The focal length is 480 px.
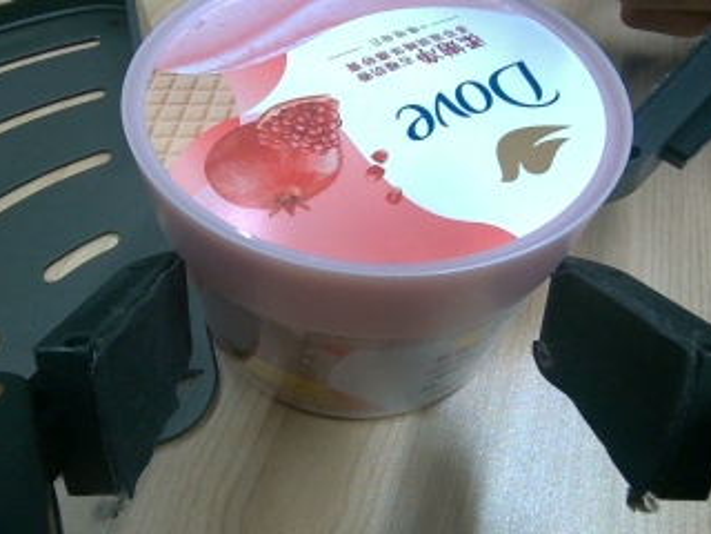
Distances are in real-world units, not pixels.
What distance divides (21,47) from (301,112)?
0.682 feet

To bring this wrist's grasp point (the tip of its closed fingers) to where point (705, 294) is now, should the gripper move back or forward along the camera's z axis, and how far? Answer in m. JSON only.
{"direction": "forward", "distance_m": 0.043}

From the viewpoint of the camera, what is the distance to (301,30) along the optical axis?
0.302 ft

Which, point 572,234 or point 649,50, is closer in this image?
point 572,234

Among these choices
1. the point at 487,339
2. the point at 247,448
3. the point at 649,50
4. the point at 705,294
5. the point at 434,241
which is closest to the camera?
the point at 434,241

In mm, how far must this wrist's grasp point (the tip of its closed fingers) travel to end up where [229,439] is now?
51

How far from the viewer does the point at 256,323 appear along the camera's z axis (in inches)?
3.28

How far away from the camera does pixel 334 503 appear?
11.5 cm

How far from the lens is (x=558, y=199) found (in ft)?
0.24

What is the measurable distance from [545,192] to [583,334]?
23mm

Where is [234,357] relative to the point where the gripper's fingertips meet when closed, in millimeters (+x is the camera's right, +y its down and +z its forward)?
(-32, 15, 4)

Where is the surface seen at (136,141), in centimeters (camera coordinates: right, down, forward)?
(-3.6, -2.0, 7.6)

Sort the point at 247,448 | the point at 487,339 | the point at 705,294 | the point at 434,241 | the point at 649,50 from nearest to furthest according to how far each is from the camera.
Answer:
the point at 434,241
the point at 487,339
the point at 247,448
the point at 705,294
the point at 649,50

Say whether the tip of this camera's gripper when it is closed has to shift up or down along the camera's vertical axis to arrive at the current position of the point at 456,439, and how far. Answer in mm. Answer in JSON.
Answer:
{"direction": "down", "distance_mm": 37}

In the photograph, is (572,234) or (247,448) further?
(247,448)

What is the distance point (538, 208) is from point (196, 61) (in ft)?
0.21

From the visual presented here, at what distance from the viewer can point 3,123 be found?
183 millimetres

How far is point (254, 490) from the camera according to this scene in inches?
4.54

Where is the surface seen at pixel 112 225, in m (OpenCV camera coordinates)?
(-0.082, -0.014, 0.156)

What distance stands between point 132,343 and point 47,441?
0.02 metres

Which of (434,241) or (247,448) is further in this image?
(247,448)

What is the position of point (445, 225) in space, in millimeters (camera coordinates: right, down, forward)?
(13, -6, 70)

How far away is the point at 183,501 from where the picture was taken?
113 mm

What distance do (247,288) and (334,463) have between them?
0.217 feet

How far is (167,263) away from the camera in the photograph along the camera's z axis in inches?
3.47

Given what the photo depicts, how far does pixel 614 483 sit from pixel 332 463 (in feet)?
0.23

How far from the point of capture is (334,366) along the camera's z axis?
8.8 centimetres
